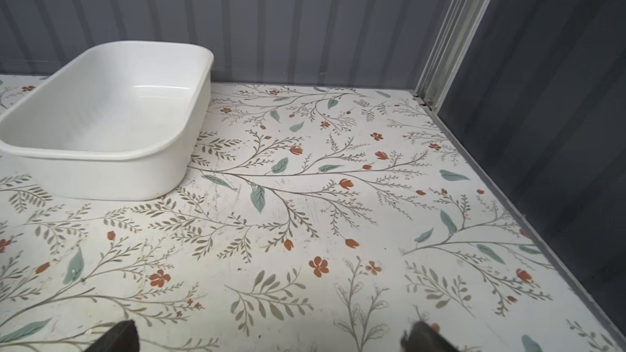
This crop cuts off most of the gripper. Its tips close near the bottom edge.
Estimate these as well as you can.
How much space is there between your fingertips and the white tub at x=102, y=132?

approximately 34.3 centimetres

